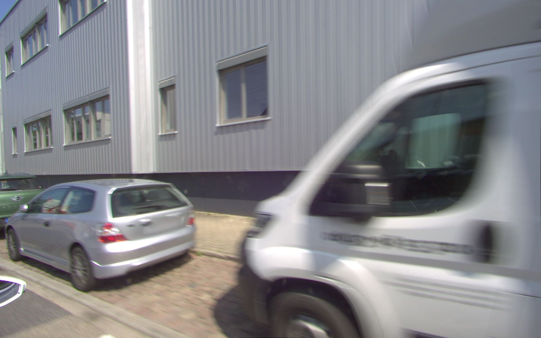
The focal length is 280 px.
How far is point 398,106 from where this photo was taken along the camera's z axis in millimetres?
1632

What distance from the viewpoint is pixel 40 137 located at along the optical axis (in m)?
15.6

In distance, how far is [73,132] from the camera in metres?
13.5

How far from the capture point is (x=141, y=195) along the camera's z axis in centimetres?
519

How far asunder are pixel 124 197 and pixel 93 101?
854 cm

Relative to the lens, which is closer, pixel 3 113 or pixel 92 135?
pixel 92 135

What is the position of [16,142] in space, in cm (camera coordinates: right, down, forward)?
(-1635, -196, 1778)

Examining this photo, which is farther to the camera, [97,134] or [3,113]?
[3,113]

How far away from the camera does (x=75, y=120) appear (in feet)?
40.9

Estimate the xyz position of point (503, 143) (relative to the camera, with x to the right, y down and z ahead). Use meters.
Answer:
(1.15, -0.15, 1.37)

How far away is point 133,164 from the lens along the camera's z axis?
9.57m

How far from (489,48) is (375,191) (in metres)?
0.92

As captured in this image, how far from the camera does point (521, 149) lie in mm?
1309

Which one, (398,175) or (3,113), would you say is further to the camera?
(3,113)

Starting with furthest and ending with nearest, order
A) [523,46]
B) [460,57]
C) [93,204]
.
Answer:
[93,204], [460,57], [523,46]

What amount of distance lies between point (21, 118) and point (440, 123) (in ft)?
73.3

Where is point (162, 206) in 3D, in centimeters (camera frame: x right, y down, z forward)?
(-162, 46, 414)

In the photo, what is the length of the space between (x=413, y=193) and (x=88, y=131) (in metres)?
13.3

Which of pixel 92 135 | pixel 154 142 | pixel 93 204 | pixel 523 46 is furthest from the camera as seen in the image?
pixel 92 135

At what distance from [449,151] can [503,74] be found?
1.45ft

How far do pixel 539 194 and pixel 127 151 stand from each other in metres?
10.5

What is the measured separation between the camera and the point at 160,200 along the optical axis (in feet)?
15.4

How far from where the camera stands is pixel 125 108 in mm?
9739
